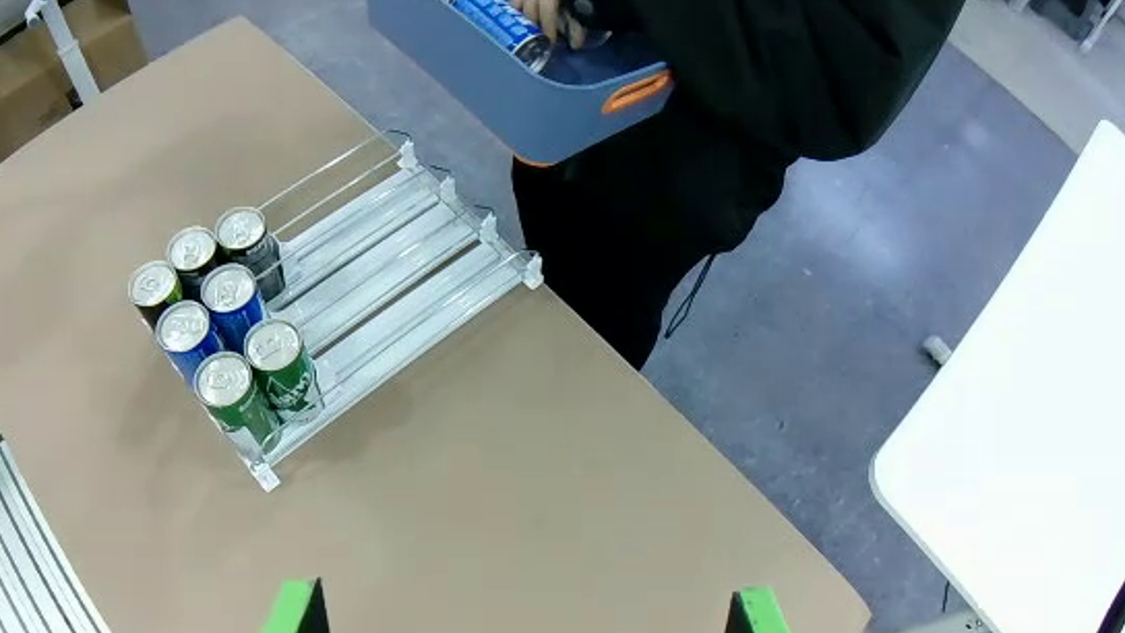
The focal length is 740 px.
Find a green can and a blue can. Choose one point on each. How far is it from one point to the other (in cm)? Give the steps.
Green can: pixel (278, 356), depth: about 61.8 cm
Blue can: pixel (187, 334), depth: about 61.8 cm
Difference across the image: about 9.1 cm
Depth difference = 61.8 - 61.8 = 0.0 cm
Straight-line distance = sqrt(difference across the image^2 + depth difference^2) = sqrt(9.1^2 + 0.0^2) = 9.1 cm
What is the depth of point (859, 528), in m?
1.68
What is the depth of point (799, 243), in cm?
200.2
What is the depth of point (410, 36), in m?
0.63
